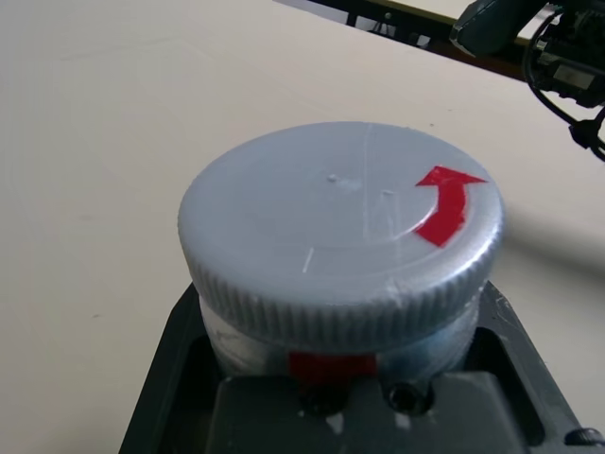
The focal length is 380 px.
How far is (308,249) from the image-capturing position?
6.1 centimetres

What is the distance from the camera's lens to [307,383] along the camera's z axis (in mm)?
63

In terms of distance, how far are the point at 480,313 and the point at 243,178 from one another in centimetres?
5.8

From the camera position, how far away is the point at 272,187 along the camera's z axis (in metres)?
0.07

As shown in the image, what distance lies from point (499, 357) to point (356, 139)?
0.06 m

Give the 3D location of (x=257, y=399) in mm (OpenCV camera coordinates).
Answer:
(-7, 28, 61)

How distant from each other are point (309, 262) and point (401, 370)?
2.6cm

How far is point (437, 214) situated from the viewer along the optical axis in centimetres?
6.5

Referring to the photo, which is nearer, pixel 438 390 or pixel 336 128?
pixel 438 390

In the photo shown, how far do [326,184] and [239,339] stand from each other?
0.109ft

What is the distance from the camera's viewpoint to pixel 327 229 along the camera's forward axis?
64mm

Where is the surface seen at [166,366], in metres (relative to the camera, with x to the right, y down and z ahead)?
(-0.027, 0.028, 0.075)

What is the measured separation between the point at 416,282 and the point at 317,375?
23 mm

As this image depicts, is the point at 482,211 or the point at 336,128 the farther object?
the point at 336,128

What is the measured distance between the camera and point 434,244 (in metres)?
0.06

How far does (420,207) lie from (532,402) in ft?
0.13

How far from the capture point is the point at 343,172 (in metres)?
0.08

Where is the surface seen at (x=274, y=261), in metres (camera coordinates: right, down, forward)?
(-0.004, 0.005, 0.060)

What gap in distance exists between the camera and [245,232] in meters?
0.07

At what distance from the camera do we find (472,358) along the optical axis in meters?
0.08
